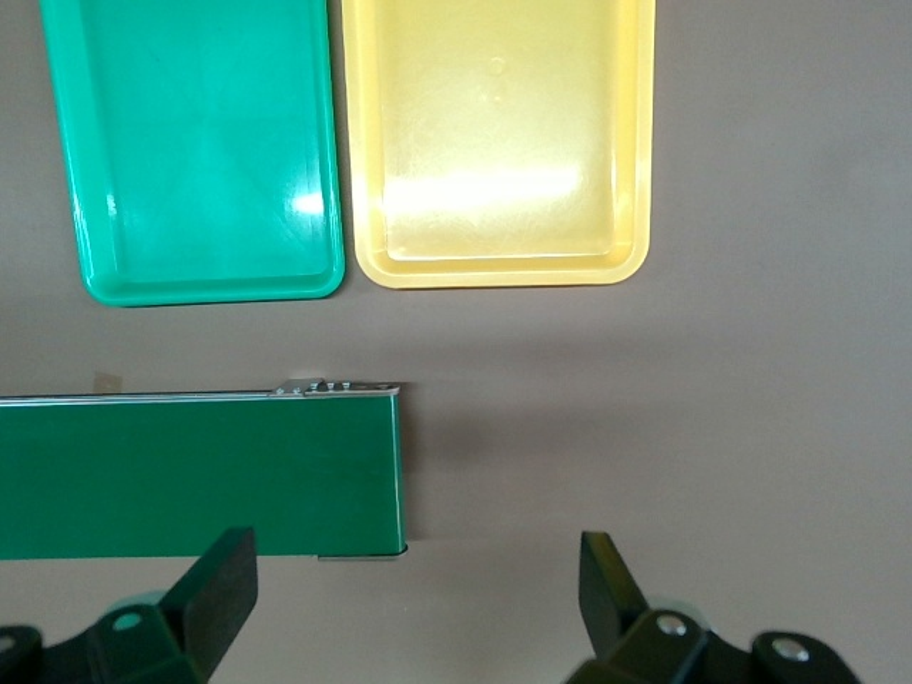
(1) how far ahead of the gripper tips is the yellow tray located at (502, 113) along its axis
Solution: 36.8 cm.
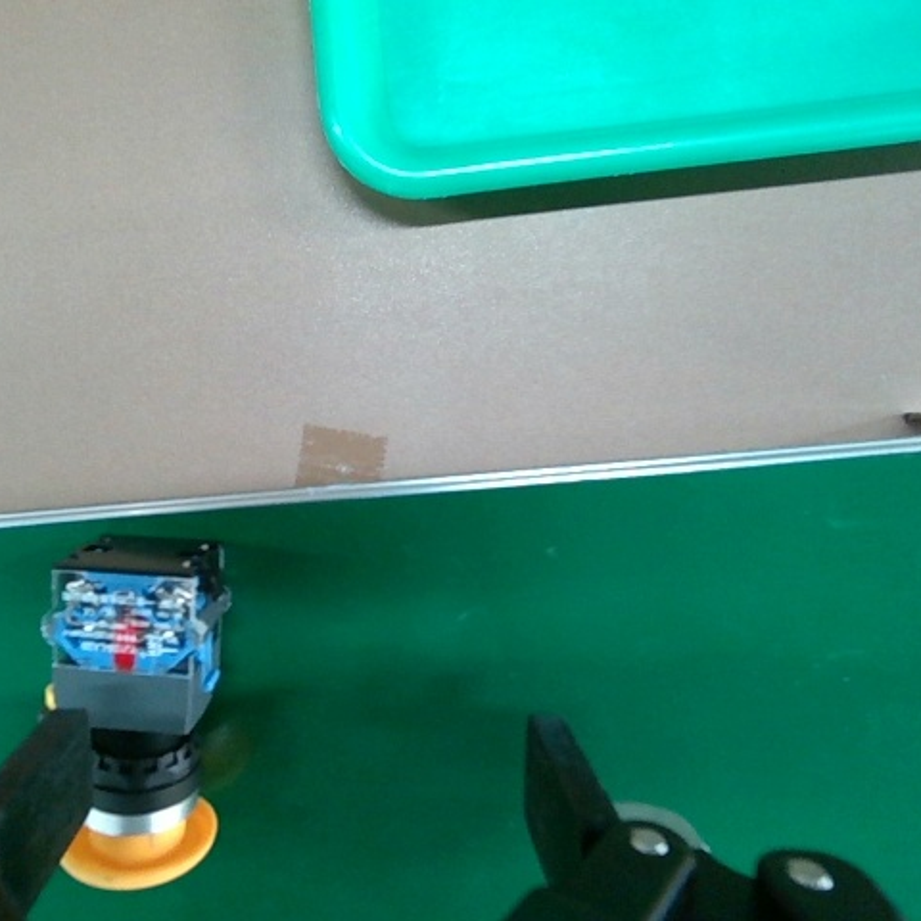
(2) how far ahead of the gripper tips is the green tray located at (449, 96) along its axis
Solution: 9.9 cm.
